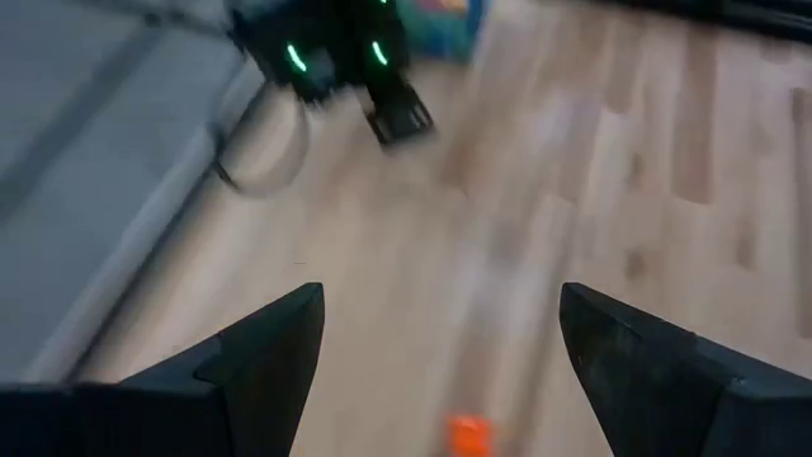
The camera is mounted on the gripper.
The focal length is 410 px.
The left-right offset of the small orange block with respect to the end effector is 1.7 in right.
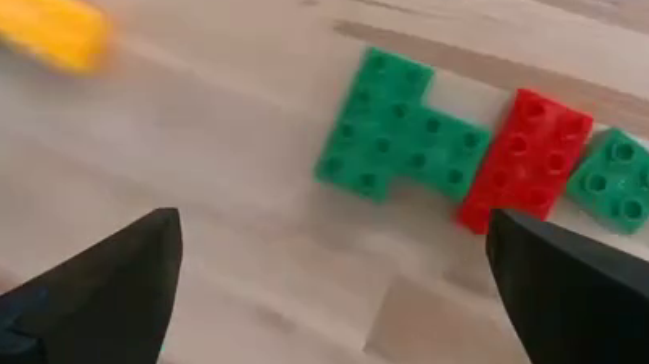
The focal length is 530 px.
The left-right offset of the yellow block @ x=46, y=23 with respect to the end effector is 5.4 in left.
